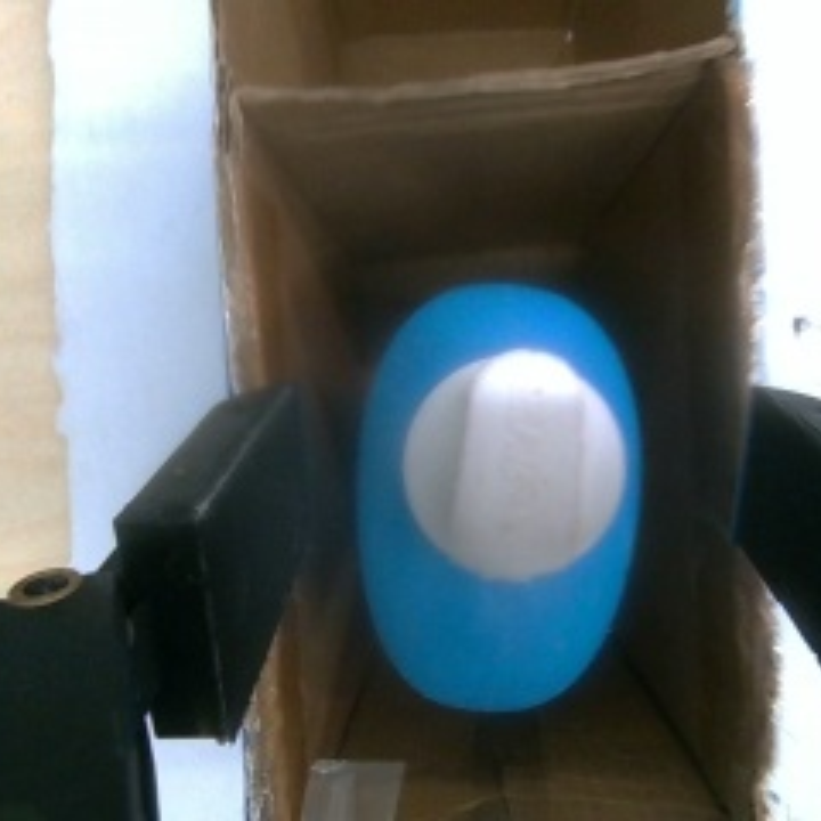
Input: Would the white cap go between two walls 20 millimetres apart?
Output: no
Input: How far apart are the box located at (470,141) and the white cap located at (514,456) in real space, point to point? (Unit: millimeters) A rough figure will do. Just the number.
Output: 91
Input: The box and the white cap: which is further from the camera?
Output: box
